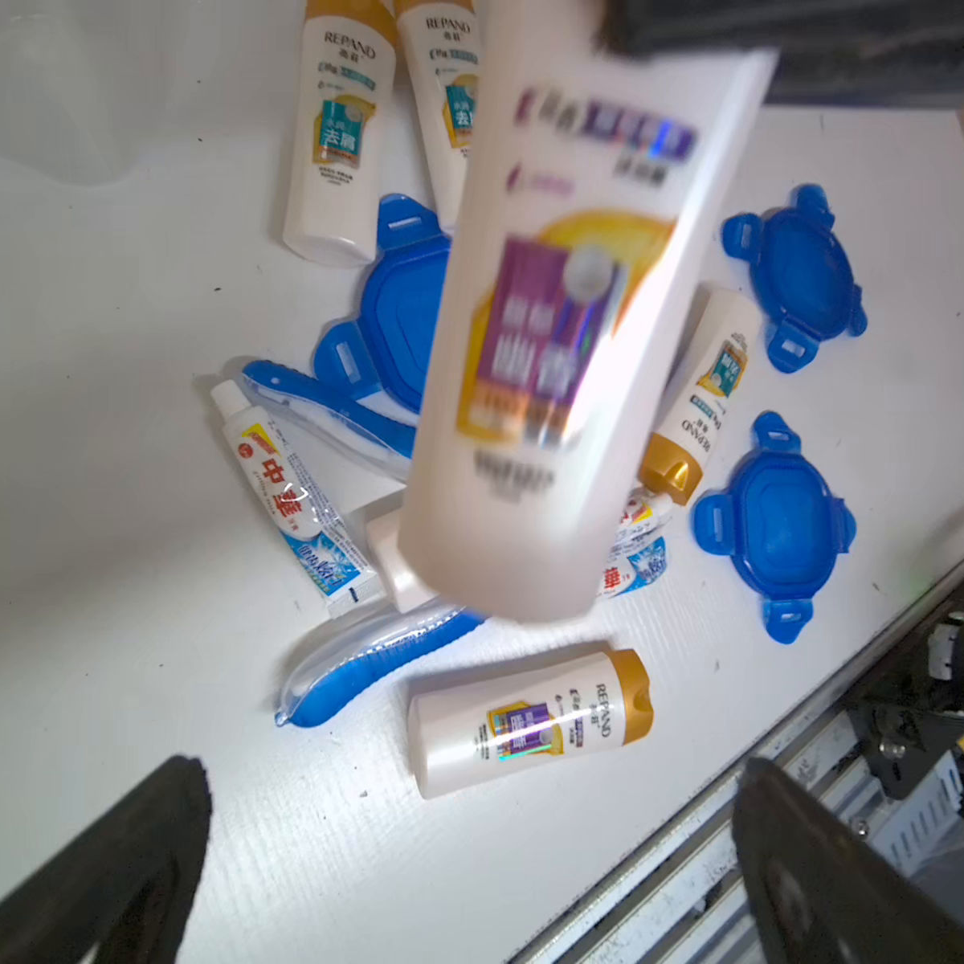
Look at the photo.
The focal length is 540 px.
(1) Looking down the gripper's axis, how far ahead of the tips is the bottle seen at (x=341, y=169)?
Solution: ~0.205 m.
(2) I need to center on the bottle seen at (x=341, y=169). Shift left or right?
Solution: Left.
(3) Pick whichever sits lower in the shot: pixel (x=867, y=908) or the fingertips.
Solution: Pixel (x=867, y=908).
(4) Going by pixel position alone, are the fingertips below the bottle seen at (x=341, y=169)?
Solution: Yes.
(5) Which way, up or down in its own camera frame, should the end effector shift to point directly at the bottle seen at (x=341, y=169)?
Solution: Up.
